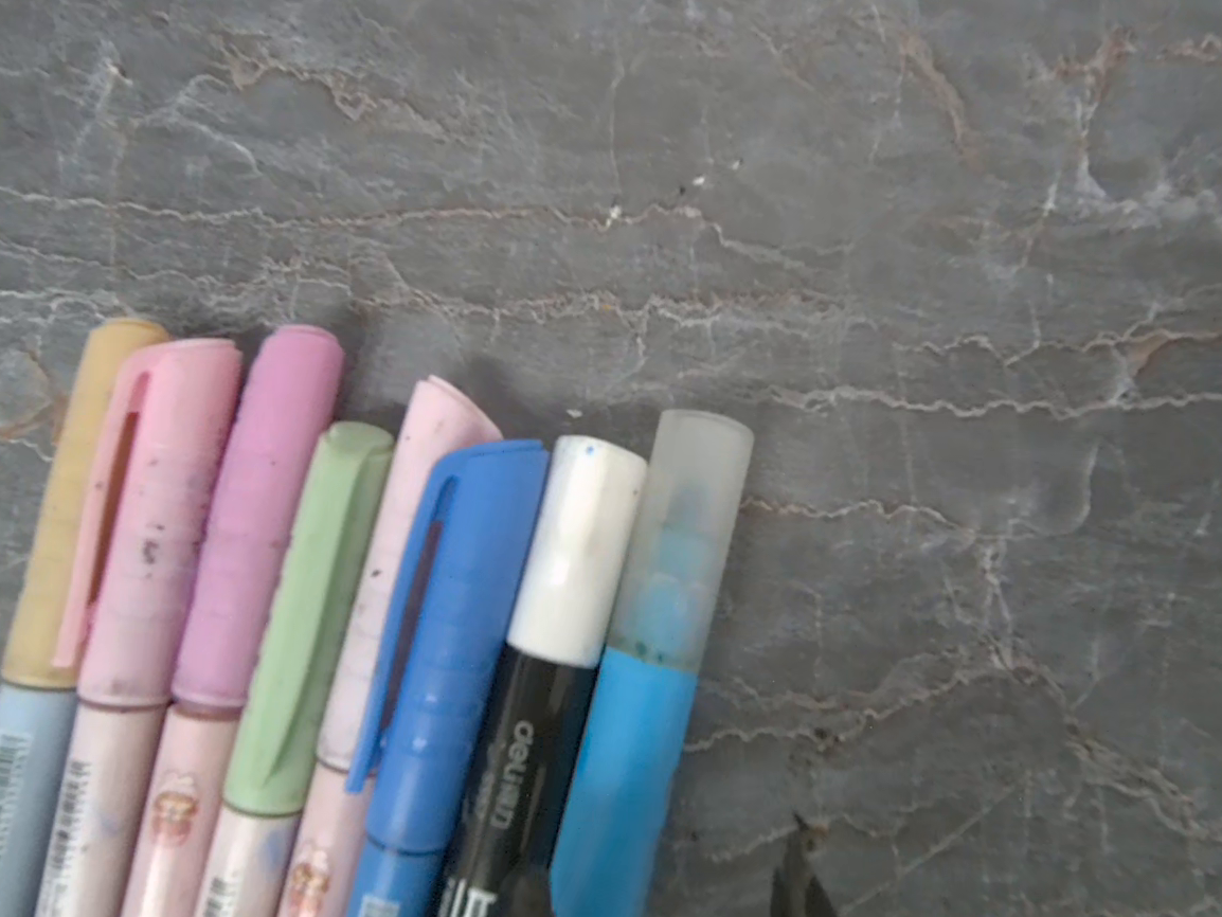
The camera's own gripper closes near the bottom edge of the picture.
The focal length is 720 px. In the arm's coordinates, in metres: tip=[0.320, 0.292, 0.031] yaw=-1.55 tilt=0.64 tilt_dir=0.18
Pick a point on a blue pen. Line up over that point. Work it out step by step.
Blue pen: pixel (475, 518)
Spot straight below the gripper: (656, 895)
Error right in the picture: about -0.026 m
Error up in the picture: about 0.051 m
Picture right, in the arm's axes = (cos(yaw), sin(yaw)) = (cos(-1.55), sin(-1.55)) = (0.021, -1.000)
Picture up, in the arm's axes = (-sin(yaw), cos(yaw)) = (1.000, 0.021)
Move = error right * picture right + error up * picture up = -0.026 * (0.021, -1.000) + 0.051 * (1.000, 0.021) = (0.050, 0.027) m
New position = tip + move = (0.320, 0.292) + (0.050, 0.027) = (0.370, 0.319) m
Distance to move = sqrt(0.050^2 + 0.027^2) = 0.057 m
Lined up before the move (within 0.02 m)? 0.057 >= 0.02, so no
